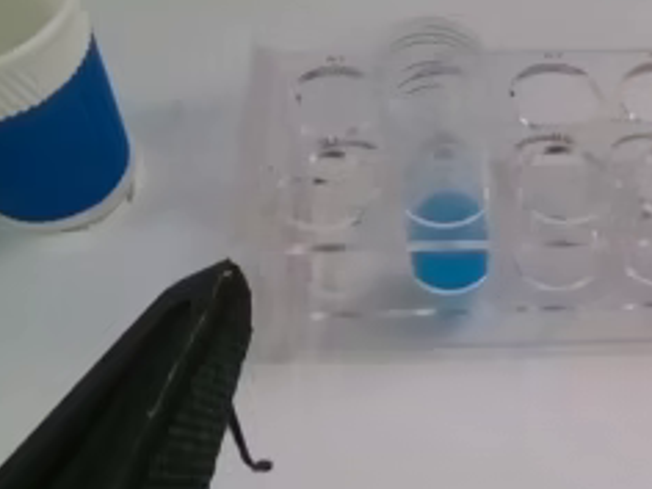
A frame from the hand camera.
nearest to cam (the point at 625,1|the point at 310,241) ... the point at 310,241
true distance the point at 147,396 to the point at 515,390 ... 22.9cm
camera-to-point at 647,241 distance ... 27.7cm
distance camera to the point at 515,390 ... 30.6cm
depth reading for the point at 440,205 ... 28.6cm
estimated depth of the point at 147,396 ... 9.6cm
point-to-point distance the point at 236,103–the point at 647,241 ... 19.6cm
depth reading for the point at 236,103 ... 40.3cm
